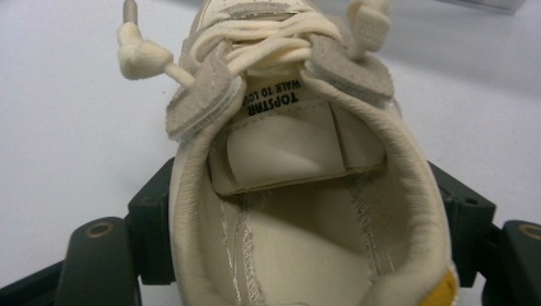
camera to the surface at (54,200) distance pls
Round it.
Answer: about 13 cm
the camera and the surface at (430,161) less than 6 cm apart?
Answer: no
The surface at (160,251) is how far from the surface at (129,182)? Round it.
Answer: about 7 cm
